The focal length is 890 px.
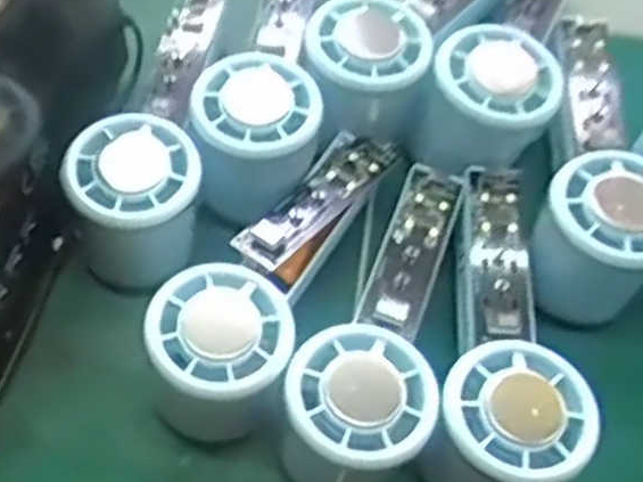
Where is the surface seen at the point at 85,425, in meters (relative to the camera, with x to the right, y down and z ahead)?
(-0.102, 0.080, 0.376)

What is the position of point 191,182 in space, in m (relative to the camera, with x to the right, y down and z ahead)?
(-0.054, -0.024, 0.367)

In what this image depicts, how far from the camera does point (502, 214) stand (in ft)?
1.33

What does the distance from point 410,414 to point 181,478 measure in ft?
0.35

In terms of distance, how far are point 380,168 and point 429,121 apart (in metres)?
0.04

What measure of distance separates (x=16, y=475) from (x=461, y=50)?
265 millimetres

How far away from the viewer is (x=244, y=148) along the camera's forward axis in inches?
14.76

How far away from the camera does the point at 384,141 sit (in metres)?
0.41

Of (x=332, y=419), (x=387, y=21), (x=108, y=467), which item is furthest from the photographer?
(x=387, y=21)

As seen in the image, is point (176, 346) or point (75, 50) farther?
point (75, 50)

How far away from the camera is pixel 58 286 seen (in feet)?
1.32

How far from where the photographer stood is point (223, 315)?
34.3cm

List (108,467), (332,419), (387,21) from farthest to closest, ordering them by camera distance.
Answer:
(387,21)
(108,467)
(332,419)

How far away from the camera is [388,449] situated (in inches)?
12.77

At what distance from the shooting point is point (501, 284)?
377mm

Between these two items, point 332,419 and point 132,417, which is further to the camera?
point 132,417

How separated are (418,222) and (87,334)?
0.16m

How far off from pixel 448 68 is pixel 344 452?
175 millimetres

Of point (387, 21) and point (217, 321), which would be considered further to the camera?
point (387, 21)

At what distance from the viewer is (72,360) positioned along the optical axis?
15.37 inches

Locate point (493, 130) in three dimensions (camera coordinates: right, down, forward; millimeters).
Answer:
(75, -48, 402)

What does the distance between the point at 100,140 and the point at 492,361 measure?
0.608ft

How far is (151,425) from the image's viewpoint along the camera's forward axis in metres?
0.38
